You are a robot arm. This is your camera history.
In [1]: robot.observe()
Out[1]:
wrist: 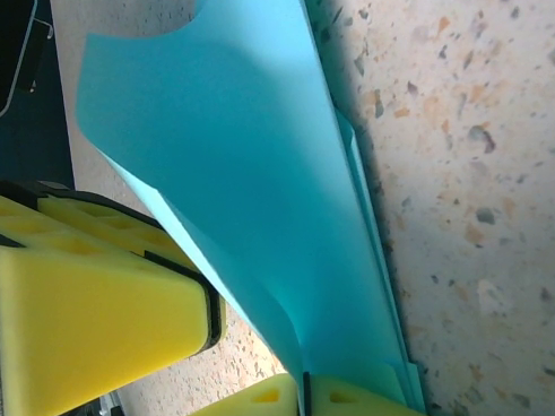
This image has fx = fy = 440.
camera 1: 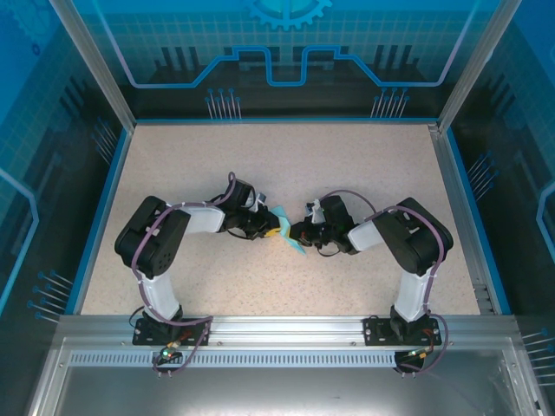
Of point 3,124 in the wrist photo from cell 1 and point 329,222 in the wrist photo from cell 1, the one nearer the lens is point 329,222 in the wrist photo from cell 1.
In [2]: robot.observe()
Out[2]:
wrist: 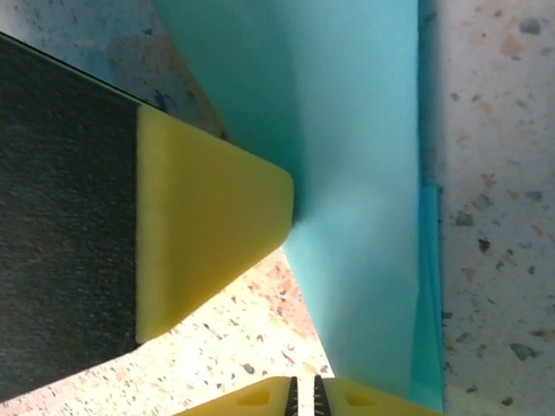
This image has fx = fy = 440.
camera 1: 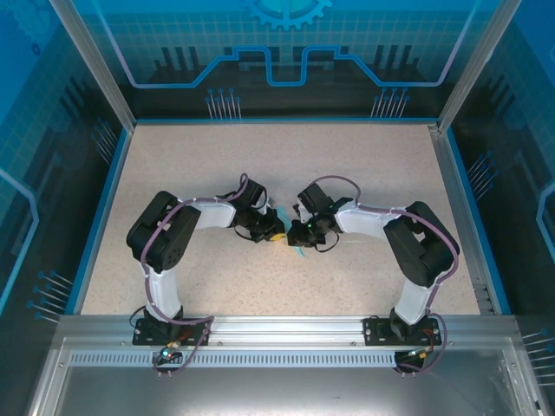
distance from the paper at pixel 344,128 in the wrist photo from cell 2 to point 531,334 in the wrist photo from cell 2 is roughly 51 millimetres
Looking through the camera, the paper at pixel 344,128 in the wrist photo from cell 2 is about 86 millimetres away.
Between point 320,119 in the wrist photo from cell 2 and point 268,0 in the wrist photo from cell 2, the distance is 25 millimetres.
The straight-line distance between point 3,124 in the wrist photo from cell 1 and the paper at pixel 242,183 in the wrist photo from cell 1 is 601 millimetres.
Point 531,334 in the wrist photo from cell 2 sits 75 millimetres from the camera.
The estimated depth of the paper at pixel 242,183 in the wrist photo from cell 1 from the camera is 102 millimetres.
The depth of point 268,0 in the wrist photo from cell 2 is 89 millimetres.
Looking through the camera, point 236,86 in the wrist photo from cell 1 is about 103 millimetres away.
